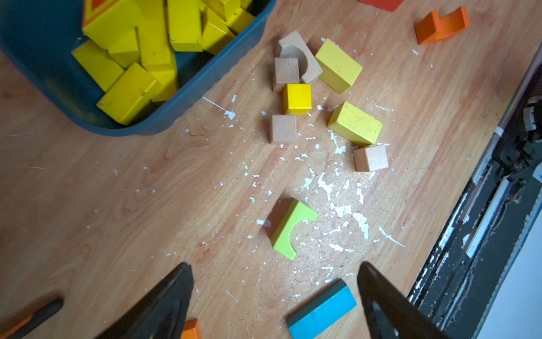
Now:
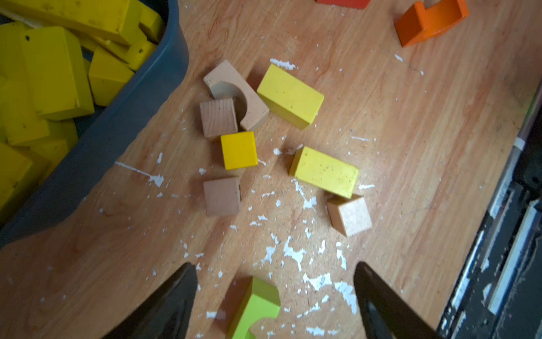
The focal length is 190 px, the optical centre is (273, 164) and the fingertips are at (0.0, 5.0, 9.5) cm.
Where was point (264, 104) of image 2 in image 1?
[319, 66]
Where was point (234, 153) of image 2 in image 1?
[295, 97]
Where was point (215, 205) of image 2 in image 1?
[279, 133]
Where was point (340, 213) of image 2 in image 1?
[366, 153]
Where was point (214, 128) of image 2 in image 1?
[283, 77]
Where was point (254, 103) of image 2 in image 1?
[313, 64]
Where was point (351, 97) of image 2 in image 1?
[378, 76]
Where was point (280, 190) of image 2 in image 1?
[319, 137]
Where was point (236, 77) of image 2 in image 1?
[302, 44]
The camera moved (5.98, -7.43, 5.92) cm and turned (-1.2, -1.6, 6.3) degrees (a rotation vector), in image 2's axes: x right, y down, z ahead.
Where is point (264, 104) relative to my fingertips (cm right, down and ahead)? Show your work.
Match in image 1: (319, 66)
Lens distortion: small
Without the rotation = (319, 66) rotated by (1.2, 1.6, -6.3) degrees = (314, 55)
Shift in x = 314 − 264 = 50 px
Pixels from centre = 314 − 273 = 41 px
Depth = (focal length × move right − pixels from centre × move ahead) ÷ shift = (190 × 5.98 − 41 × 5.92) ÷ 50 = (1136.2 − 242.72) ÷ 50 = 893.48 ÷ 50 = 17.9 cm
Right of the camera ≈ -0.8 cm
Down from the camera ≈ -5.3 cm
Offset = (right, down, depth) − fingertips = (-0.8, -5.3, 17.9) − (0.0, 5.0, 9.5) = (-0.8, -10.3, 8.4) cm
Between the fingers? no
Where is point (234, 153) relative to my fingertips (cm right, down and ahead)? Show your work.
Match in image 1: (295, 97)
Lens distortion: small, but non-square pixels can throw off triangulation
Depth ≈ 16.9 cm
Right of the camera = (x − centre x) × depth ÷ focal length = (234 − 273) × 16.9 ÷ 190 = -3.5 cm
Down from the camera = (y − centre y) × depth ÷ focal length = (153 − 164) × 16.9 ÷ 190 = -1.0 cm
Offset = (right, down, depth) − fingertips = (-3.5, -1.0, 16.9) − (0.0, 5.0, 9.5) = (-3.5, -6.0, 7.4) cm
Between the fingers? no
